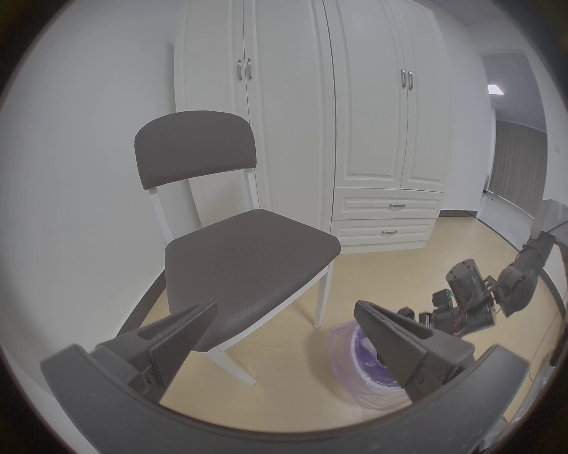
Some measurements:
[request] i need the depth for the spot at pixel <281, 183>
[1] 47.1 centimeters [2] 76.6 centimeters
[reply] 2
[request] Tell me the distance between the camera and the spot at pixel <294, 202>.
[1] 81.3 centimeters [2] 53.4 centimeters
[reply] 1
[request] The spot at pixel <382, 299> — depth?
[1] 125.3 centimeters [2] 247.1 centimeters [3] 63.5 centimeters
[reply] 3
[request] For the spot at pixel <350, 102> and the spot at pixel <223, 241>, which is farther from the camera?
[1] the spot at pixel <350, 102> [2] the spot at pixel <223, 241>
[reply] 1
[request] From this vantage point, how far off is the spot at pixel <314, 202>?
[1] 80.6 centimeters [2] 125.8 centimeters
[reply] 1
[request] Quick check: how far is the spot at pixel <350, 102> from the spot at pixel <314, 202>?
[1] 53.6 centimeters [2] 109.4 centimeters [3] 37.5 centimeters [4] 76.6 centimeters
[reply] 1
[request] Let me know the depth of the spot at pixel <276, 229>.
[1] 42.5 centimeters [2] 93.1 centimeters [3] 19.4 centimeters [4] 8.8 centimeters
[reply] 1
